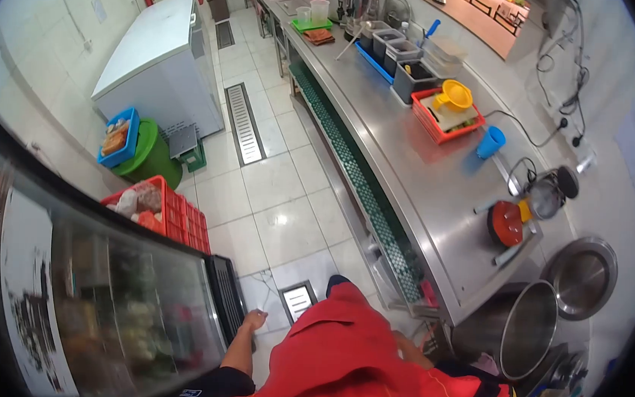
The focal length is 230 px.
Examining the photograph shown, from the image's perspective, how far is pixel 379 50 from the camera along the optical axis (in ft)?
2.92

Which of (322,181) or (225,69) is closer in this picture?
(322,181)

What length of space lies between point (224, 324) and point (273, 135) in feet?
4.66

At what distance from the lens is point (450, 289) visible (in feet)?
1.94

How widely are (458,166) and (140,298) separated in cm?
130.6

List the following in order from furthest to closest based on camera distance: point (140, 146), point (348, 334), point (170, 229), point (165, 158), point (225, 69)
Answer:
point (225, 69)
point (165, 158)
point (140, 146)
point (170, 229)
point (348, 334)

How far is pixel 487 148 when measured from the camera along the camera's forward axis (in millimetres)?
741

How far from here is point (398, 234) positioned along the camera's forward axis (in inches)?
39.60

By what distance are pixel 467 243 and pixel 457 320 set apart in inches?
10.09

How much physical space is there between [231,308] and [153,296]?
1.664 ft

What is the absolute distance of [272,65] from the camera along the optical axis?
2156 mm

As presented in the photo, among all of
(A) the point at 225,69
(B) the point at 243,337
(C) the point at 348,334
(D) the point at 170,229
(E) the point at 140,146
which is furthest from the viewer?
(A) the point at 225,69

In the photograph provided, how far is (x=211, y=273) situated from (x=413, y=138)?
1161 millimetres

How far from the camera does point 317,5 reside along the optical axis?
1.01 meters

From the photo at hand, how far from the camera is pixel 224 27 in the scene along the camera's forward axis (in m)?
2.45

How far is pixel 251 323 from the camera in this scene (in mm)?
606

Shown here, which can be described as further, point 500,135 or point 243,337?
point 500,135

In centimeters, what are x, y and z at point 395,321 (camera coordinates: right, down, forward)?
(46.8, 75.3, 120.8)

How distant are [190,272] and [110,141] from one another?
99.3 cm

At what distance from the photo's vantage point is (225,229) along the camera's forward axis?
1.54 meters

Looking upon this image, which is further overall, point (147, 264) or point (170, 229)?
point (170, 229)

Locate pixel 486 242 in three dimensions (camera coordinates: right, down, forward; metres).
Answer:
(0.588, 0.167, 0.645)

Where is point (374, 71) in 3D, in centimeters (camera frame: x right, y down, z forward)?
(28.3, -61.4, 99.3)
